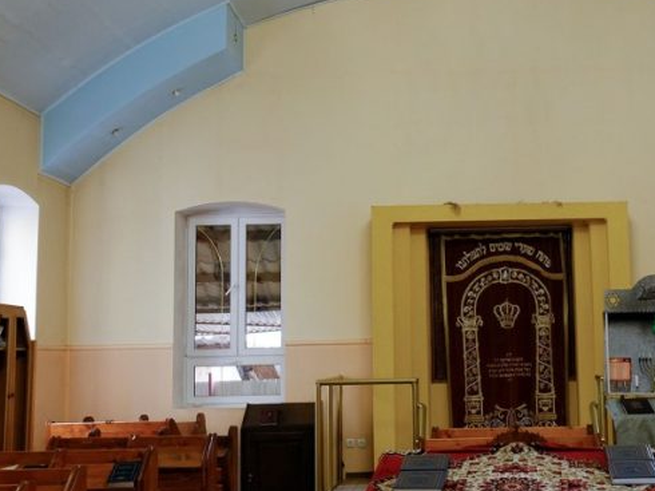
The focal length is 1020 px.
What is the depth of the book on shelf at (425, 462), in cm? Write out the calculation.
Opposite edges: (402, 462), (450, 461)
Real size: about 23.1 cm
Apparent size = sqrt((450 - 402)^2 + (462 - 461)^2) = 48 px
Depth = focal length * real size / apparent size = 1020 * 23.1 / 48 = 490.9 cm
